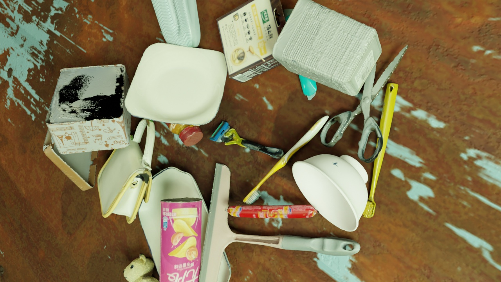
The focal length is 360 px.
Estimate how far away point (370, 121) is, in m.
0.497
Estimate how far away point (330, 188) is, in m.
0.462
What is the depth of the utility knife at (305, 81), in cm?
57.2
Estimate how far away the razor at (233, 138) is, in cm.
60.8
